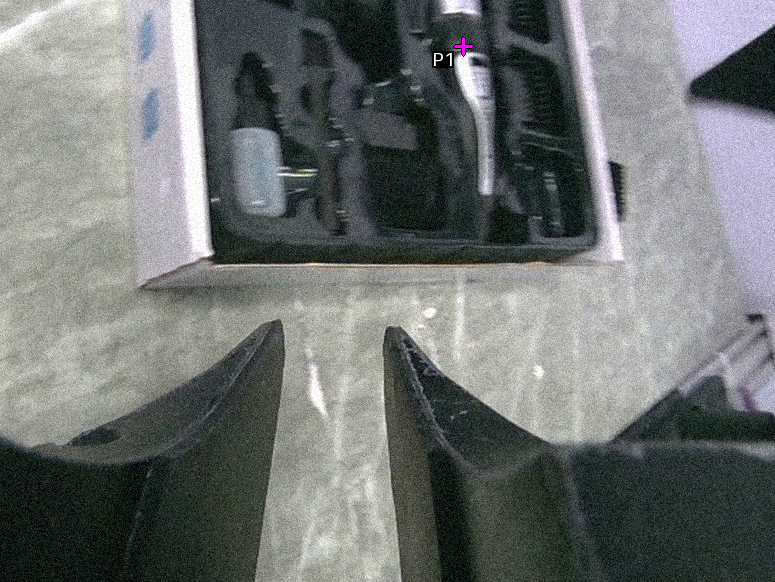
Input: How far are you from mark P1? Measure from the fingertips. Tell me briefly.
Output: I estimate 20.9 centimetres.
